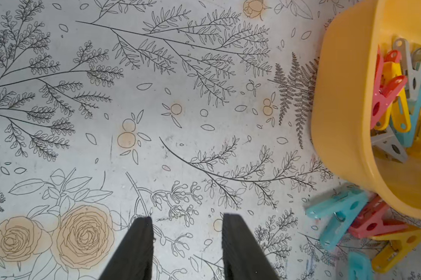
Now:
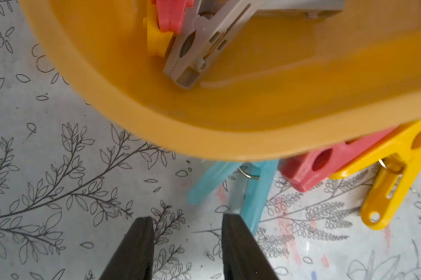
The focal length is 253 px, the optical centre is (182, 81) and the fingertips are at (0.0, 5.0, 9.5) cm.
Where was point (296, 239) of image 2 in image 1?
[339, 260]
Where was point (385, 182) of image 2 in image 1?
[386, 253]
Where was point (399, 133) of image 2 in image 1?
[405, 231]
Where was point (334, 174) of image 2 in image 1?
[370, 237]
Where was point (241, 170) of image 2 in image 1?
[335, 214]
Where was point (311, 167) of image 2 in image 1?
[366, 228]
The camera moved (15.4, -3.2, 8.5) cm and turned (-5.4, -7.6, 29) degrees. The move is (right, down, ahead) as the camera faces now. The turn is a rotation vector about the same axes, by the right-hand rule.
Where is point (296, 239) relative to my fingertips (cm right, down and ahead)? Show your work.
In image 1: (339, 260)
Lens distortion: small
Corrected for the turn = (339, 260) rotated by (5.4, 7.6, -29) degrees = (449, 134)
Parallax in x = 449 - 296 = 153 px
Pixels from centre = 449 - 182 = 267 px
Depth = (focal length * move right - pixels from centre * move ahead) / parallax = (253 * 15.4 - 267 * 8.5) / 153 = (3896.2 - 2269.5) / 153 = 1626.7 / 153 = 10.6 cm
Right of the camera: about 4.8 cm
Down from the camera: about 6.2 cm
From the fingertips = (right, down, depth) - fingertips = (4.8, 6.2, 10.6) - (0.0, 5.0, 9.5) = (4.8, 1.2, 1.1) cm
Between the fingers? maybe
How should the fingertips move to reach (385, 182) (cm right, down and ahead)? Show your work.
In image 1: (386, 253)
Lens distortion: small
Corrected for the turn = (386, 253) rotated by (5.4, 7.6, -29) degrees = (499, 105)
Parallax in x = 499 - 385 = 114 px
Pixels from centre = 499 - 182 = 317 px
Depth = (focal length * move right - pixels from centre * move ahead) / parallax = (253 * 15.4 - 317 * 8.5) / 114 = (3896.2 - 2694.5) / 114 = 1201.7 / 114 = 10.5 cm
Right of the camera: about 8.5 cm
Down from the camera: about 4.0 cm
From the fingertips = (right, down, depth) - fingertips = (8.5, 4.0, 10.5) - (0.0, 5.0, 9.5) = (8.5, -1.0, 1.0) cm
Between the fingers? no
